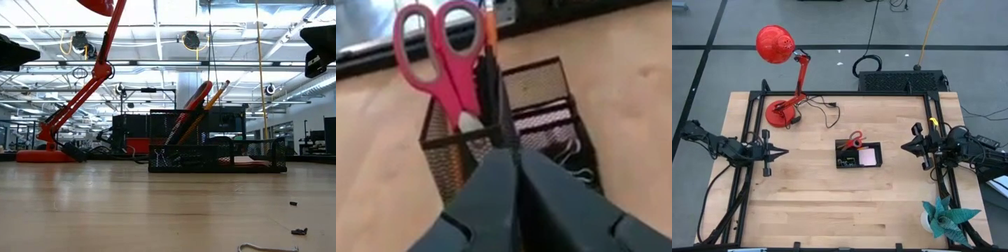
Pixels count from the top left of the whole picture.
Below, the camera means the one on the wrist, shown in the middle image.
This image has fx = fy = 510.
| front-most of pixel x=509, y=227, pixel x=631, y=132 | pixel x=509, y=227 |
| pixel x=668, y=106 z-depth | 18.5 inches |
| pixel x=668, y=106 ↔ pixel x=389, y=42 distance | 20.7 inches |
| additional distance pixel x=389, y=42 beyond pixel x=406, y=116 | 9.8 inches |
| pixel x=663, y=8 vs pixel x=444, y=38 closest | pixel x=444, y=38 |
